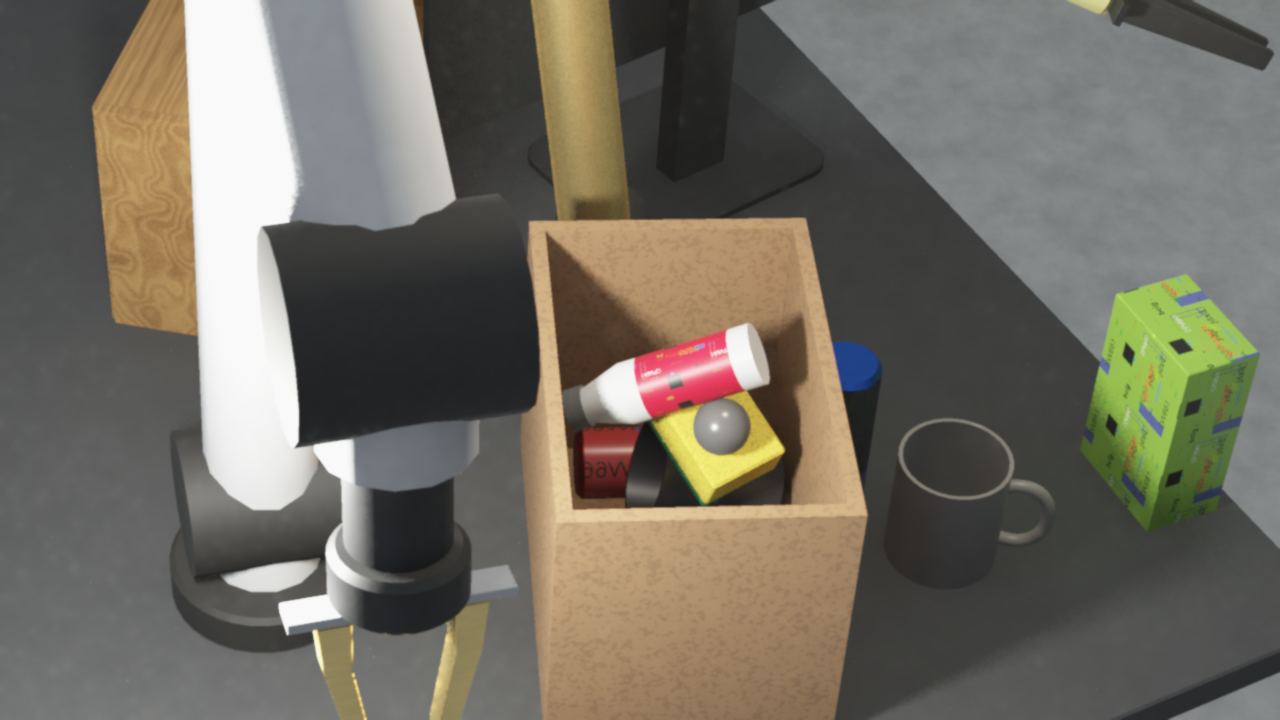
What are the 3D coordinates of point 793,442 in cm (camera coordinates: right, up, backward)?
(11.1, -6.0, -197.5)

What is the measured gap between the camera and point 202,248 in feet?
5.505

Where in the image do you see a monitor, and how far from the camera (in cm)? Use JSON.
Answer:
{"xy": [663, 143], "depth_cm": 231.8}

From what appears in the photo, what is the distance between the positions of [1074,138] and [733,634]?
5.947 ft

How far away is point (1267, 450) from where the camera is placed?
10.127 feet

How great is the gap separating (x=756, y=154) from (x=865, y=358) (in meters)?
0.418

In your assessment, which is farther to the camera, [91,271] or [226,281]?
[91,271]

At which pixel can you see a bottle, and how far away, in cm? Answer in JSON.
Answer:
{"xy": [670, 380], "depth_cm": 186.1}

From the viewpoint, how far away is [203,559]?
1.865m

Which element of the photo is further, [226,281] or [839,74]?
[839,74]

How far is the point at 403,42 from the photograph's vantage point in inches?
50.57

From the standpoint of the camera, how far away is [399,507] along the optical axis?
4.290 feet

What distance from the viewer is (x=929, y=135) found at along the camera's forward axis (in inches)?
137.20

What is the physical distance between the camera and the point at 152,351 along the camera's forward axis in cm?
215.0

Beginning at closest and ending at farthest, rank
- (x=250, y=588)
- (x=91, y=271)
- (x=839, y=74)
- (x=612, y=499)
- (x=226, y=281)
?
(x=226, y=281)
(x=250, y=588)
(x=612, y=499)
(x=91, y=271)
(x=839, y=74)

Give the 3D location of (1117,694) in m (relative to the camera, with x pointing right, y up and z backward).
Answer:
(0.340, -0.238, -1.943)

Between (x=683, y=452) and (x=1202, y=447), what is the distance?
403mm

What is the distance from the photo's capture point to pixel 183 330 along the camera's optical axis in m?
2.166

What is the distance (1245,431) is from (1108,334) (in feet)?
3.681
